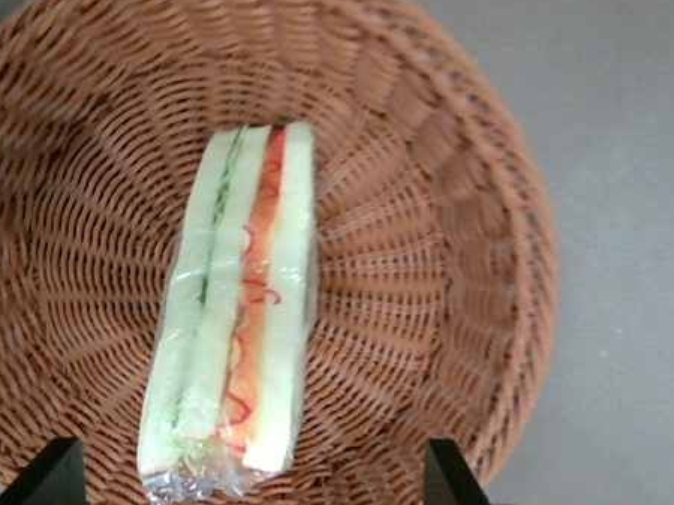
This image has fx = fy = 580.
Query: I need to know: is the basket @ (448,195) over 4.6 inches from the camera?
Result: Yes.
Query: Point to the sandwich, then give the depth in inches.
Result: (235,307), 8 inches
Query: How far does the camera sit from the point at (316,132)? Round it. Reply in plain English.
Result: Roughly 11 inches.
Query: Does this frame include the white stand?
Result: No.
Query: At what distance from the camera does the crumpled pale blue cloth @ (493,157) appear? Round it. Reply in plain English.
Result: I can't see the crumpled pale blue cloth here.
